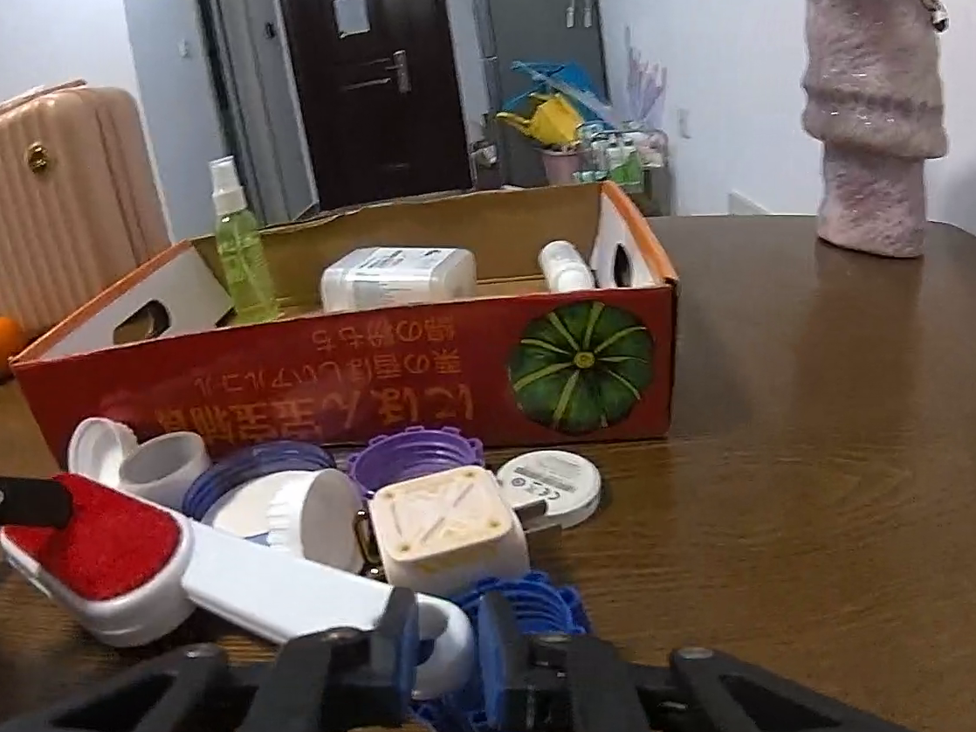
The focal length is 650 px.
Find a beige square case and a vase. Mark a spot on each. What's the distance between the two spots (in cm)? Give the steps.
Beige square case: pixel (450, 522), depth ≈ 19.6 cm
Vase: pixel (869, 112), depth ≈ 38.3 cm
Difference in the image plane ≈ 44.3 cm
Depth difference = 38.3 − 19.6 = 18.7 cm
Total distance = √(difference in the image plane² + depth difference²) = √(44.3² + 18.7²) = 48.1 cm
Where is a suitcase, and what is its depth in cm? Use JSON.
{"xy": [18, 217], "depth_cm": 48.0}
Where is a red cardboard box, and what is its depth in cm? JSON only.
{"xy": [359, 383], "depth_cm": 26.8}
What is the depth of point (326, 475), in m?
0.220
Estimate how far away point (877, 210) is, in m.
0.431
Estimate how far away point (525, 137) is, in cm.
268.5
